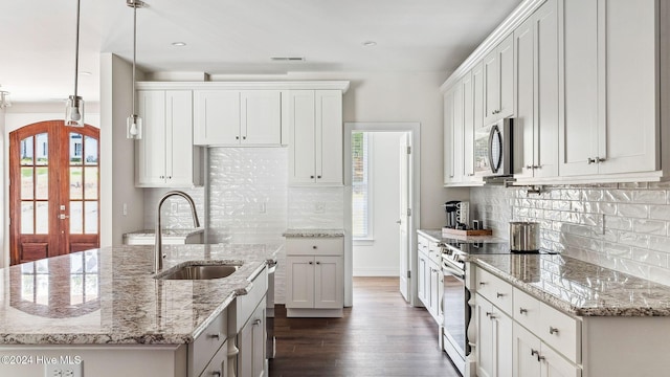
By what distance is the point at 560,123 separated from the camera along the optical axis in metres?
2.52

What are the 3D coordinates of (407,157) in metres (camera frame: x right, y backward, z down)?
(0.86, -5.60, -0.36)

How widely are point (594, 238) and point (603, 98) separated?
960 millimetres

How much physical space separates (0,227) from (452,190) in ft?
22.5

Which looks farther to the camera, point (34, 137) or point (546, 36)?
point (34, 137)

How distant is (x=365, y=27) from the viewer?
3986mm

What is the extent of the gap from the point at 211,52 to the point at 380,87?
1.91 meters

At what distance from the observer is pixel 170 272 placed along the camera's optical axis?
8.34ft

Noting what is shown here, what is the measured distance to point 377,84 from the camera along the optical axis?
5.48m

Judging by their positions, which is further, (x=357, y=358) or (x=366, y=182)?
(x=366, y=182)

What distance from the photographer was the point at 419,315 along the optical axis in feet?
16.7

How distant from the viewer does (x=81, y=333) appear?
1.39 m

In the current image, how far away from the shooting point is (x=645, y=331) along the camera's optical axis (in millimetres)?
1759

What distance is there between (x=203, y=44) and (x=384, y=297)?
143 inches

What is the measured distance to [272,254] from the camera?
3.21 metres

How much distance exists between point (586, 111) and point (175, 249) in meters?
2.65

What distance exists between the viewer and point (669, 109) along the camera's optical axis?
1.78 meters

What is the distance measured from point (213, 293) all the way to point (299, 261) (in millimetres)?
3112

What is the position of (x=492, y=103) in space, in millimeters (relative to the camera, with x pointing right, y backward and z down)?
(1199, -3619, -649)

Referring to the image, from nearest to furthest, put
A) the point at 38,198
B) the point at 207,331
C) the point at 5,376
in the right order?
the point at 5,376
the point at 207,331
the point at 38,198

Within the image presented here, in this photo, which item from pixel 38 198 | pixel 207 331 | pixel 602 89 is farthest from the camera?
pixel 38 198

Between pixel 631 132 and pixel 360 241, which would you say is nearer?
pixel 631 132

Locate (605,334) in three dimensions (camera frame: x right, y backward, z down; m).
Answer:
(1.00, -1.76, 0.54)
